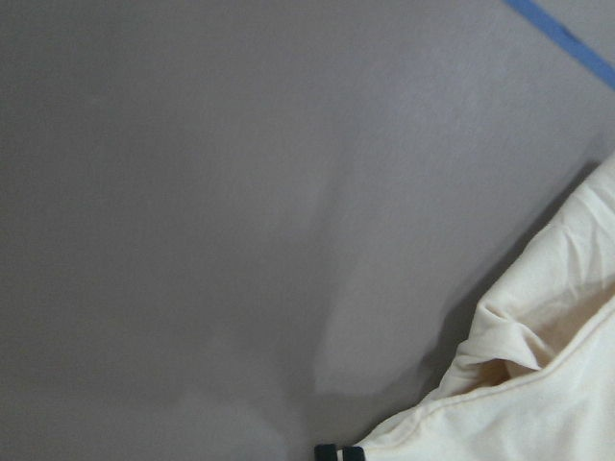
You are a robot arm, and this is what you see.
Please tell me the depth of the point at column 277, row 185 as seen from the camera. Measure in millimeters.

179

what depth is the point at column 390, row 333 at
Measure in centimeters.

18.9

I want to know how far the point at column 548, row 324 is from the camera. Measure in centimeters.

20.4

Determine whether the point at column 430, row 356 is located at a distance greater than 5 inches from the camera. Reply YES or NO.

YES

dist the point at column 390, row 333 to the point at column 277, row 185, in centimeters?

7.8

